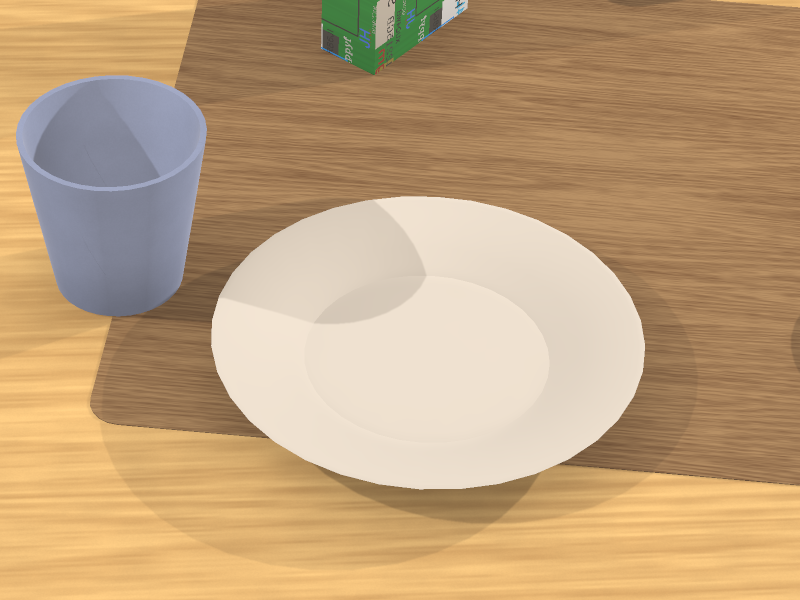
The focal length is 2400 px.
point (358, 584) depth value: 105 centimeters.
depth to the plate @ (428, 342): 116 centimeters.
point (276, 451) depth from viewpoint: 111 centimeters.
the cup @ (114, 226) depth (from camera): 112 centimeters.
point (534, 254) camera depth: 120 centimeters.
real distance the cup @ (114, 226) to the plate @ (428, 342): 16 centimeters.
